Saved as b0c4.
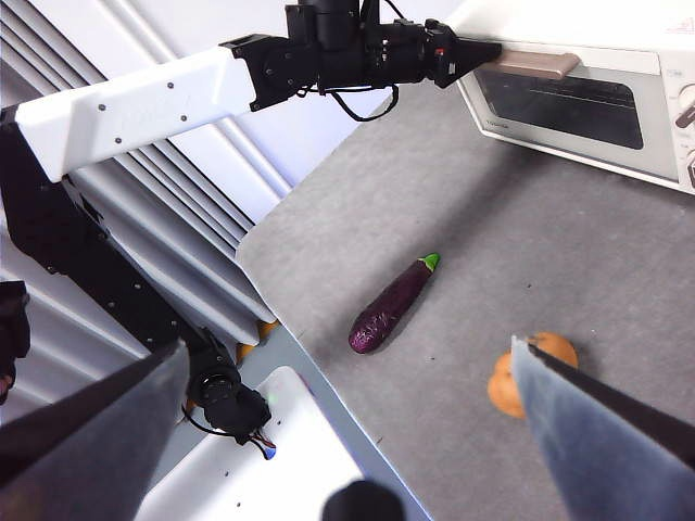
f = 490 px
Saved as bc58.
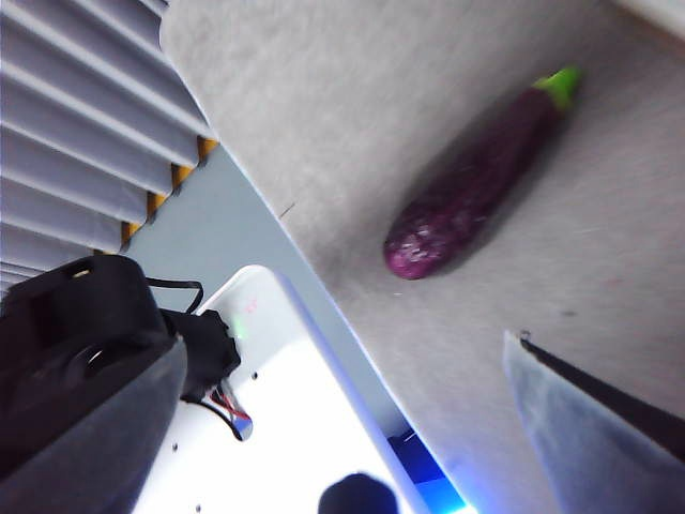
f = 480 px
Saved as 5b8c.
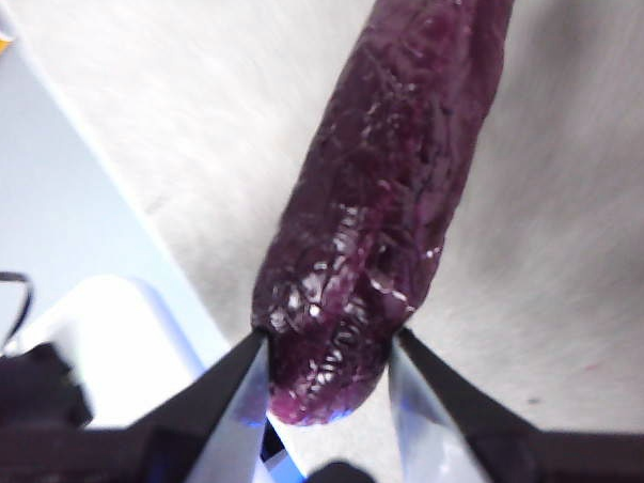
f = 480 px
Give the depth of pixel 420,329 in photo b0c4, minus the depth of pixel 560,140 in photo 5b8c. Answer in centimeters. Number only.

38.6

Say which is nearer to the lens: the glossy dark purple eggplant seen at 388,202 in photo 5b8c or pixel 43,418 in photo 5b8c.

glossy dark purple eggplant seen at 388,202 in photo 5b8c

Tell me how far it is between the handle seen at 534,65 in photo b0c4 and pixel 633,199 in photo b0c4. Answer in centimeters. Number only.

19.9

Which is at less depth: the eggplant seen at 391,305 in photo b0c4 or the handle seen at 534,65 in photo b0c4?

handle

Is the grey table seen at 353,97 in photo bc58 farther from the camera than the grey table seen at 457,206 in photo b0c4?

no

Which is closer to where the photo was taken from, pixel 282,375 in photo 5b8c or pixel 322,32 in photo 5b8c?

pixel 282,375 in photo 5b8c

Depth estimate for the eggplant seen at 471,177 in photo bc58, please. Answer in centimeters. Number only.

29.1

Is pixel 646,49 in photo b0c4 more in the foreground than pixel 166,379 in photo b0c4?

no

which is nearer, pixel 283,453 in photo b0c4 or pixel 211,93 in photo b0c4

pixel 211,93 in photo b0c4

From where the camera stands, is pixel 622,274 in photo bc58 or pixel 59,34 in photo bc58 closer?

pixel 622,274 in photo bc58

